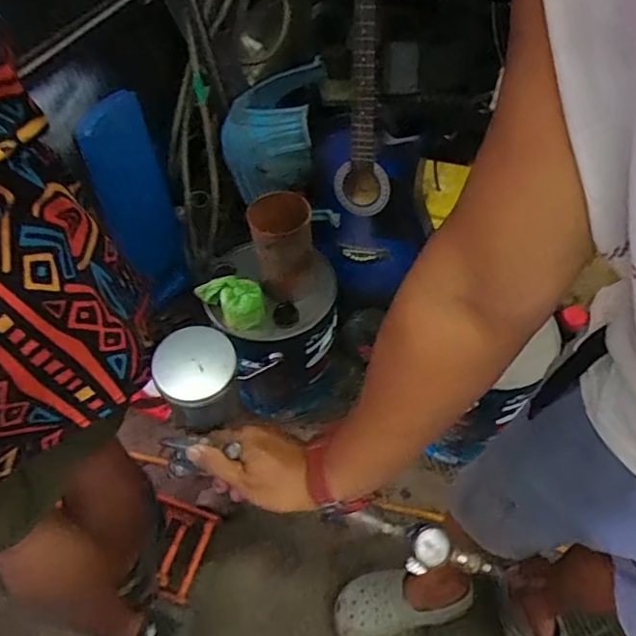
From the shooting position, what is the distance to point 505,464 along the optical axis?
2.159 feet

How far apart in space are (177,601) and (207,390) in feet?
2.672

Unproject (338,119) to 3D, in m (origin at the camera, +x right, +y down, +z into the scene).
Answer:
(0.048, -0.456, 1.230)

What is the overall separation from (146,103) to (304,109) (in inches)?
22.87

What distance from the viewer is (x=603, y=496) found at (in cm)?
55.6

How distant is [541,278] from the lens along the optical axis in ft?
1.045

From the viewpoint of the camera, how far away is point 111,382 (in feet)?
1.664

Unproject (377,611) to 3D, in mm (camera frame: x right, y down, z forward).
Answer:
(117, 576, 1115)

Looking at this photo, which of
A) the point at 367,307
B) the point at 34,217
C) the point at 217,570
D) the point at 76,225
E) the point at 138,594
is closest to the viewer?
the point at 34,217

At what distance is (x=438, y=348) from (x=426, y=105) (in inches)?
38.91

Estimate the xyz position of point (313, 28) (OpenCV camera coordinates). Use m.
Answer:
(-0.011, -0.763, 1.401)

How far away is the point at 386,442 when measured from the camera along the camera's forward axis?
443 millimetres

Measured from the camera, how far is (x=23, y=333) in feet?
1.397

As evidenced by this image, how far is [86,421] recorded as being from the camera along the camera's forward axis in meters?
0.513

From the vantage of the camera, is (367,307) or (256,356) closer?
(256,356)

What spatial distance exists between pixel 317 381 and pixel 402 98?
0.716m

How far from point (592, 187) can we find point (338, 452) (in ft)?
0.937

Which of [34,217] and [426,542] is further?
[426,542]

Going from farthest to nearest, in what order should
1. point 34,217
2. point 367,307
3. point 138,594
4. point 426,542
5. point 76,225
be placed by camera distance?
point 367,307 → point 138,594 → point 426,542 → point 76,225 → point 34,217

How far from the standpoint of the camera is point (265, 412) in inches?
54.03

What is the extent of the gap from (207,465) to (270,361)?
64.3cm

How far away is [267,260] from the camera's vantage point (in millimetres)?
1073

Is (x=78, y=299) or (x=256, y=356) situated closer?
(x=78, y=299)
